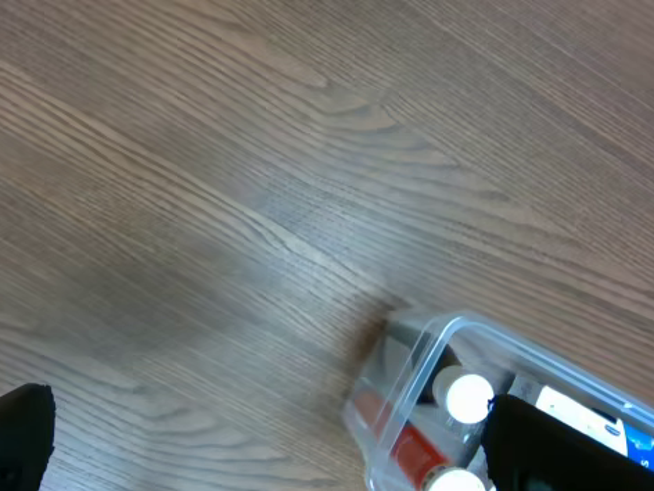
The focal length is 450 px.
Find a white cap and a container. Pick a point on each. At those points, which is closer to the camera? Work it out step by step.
White cap: at (462, 389), depth ~ 26.1 cm
Container: at (449, 359), depth ~ 28.8 cm
Compare the depths: 26.1 < 28.8
Closer: white cap
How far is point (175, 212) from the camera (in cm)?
34.9
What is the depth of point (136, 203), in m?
0.345
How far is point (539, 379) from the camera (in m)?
0.397
